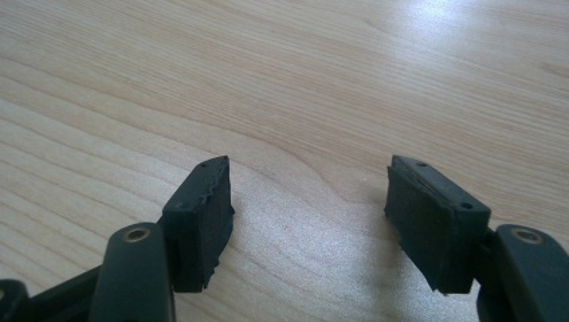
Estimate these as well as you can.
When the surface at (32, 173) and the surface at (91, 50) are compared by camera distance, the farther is the surface at (91, 50).
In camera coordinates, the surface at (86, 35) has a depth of 162 mm.
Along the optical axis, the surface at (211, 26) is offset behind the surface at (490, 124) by 36 mm.
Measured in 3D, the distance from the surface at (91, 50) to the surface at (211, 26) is 65 mm.
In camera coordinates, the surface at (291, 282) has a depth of 97 mm.
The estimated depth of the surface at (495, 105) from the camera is 135 mm.
